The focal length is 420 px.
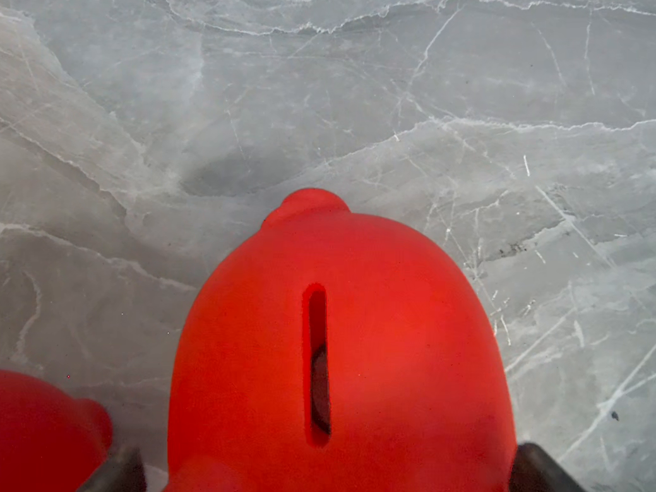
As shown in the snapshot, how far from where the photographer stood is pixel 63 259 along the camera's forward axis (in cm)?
21.2

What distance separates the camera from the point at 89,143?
0.23 metres

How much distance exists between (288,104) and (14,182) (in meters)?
0.15

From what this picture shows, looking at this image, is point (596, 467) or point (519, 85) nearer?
point (596, 467)

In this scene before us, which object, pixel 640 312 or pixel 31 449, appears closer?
pixel 31 449

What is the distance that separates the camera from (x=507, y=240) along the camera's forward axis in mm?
215

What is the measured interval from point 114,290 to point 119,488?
141 millimetres

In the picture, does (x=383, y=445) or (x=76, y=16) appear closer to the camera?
(x=383, y=445)

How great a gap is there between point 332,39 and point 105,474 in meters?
0.24

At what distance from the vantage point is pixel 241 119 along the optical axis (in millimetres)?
236

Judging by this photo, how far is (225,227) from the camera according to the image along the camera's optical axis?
0.22m

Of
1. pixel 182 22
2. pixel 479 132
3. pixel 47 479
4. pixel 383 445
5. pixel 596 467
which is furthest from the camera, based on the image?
pixel 182 22

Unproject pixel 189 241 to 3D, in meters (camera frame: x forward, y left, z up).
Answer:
(0.214, 0.070, 0.002)

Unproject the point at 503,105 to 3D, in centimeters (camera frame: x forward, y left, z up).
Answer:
(23.9, -10.0, 7.5)

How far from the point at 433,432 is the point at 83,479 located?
116mm

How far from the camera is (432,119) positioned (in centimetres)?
23.6

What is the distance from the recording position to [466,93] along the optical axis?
241 millimetres

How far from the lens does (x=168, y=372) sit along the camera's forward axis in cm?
19.6

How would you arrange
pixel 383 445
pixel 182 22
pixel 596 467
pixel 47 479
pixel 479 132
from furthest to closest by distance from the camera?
pixel 182 22 > pixel 479 132 > pixel 596 467 > pixel 47 479 > pixel 383 445

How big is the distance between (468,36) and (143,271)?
0.736 feet

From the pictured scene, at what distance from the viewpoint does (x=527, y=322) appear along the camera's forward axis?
203 mm

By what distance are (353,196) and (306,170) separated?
2.9 cm

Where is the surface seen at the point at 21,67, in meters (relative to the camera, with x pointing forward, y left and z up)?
(0.245, 0.178, 0.098)
